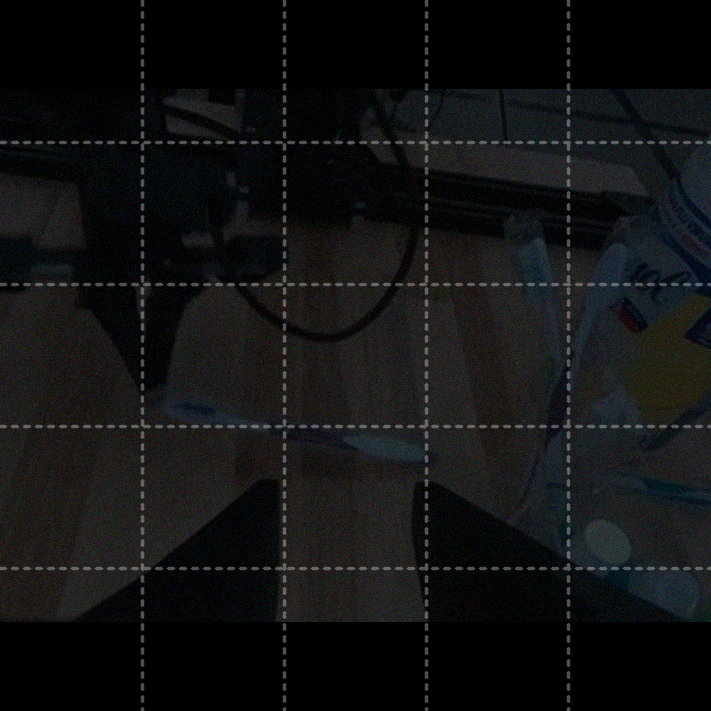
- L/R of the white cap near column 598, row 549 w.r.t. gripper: Right.
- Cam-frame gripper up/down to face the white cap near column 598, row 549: Down.
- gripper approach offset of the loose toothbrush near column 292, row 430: 271 mm.
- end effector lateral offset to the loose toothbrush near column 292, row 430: Left: 9 mm.
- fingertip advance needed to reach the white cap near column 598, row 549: 135 mm.
